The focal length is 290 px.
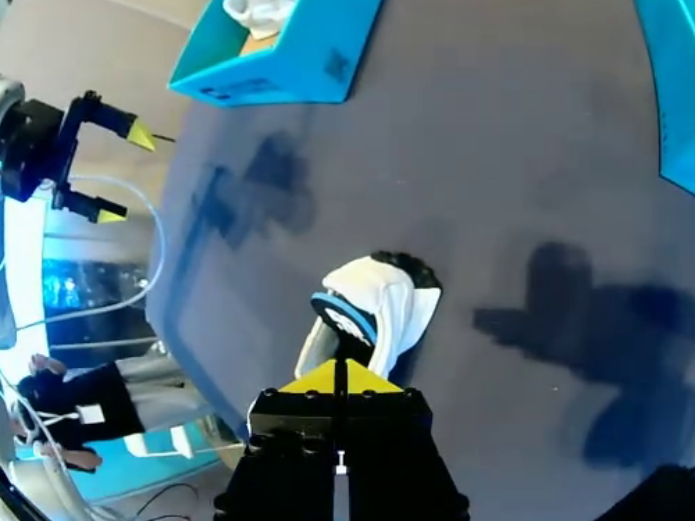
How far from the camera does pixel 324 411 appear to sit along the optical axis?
7.6cm

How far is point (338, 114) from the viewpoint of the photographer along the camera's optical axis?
371 mm

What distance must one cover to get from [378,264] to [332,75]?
259 mm

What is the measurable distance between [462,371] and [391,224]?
0.600ft

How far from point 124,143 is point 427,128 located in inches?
69.98

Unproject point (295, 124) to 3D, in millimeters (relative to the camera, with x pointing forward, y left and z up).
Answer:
(416, 81, 212)

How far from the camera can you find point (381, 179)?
1.102 feet

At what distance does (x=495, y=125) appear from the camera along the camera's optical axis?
0.260 meters

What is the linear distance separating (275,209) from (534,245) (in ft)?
1.157

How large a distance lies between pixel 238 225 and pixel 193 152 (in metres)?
0.294

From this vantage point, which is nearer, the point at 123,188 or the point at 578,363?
the point at 578,363

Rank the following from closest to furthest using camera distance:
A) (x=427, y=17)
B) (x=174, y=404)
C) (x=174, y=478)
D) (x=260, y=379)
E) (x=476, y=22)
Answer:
(x=476, y=22) → (x=427, y=17) → (x=260, y=379) → (x=174, y=404) → (x=174, y=478)

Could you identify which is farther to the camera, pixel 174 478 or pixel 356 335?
pixel 174 478

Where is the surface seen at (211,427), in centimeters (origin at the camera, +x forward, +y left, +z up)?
(191.8, 109.3, -136.6)

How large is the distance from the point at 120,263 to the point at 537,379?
2.355 meters

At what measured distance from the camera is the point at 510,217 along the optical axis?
25.7 centimetres

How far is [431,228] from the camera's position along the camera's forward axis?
0.304m

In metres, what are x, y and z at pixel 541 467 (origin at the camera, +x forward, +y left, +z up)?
(0.216, -0.223, -0.239)

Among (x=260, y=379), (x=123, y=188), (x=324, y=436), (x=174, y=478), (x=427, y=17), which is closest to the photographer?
(x=324, y=436)

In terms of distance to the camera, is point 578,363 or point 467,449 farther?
point 467,449

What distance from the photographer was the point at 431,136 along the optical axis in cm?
30.1

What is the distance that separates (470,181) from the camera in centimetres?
27.9

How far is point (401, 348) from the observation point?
292mm
